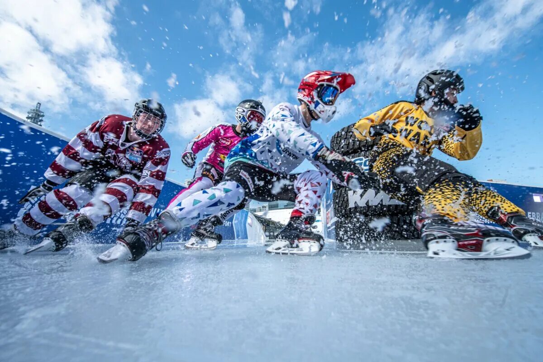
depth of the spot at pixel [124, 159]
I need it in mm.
1512 mm.
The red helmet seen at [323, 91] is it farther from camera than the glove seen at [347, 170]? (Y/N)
Y.
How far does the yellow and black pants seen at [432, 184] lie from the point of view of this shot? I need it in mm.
1108 mm.
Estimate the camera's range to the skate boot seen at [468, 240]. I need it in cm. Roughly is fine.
90 cm.
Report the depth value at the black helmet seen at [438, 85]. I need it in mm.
1346 mm.
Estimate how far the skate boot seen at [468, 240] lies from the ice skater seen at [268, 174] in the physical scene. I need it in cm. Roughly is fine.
80 cm.
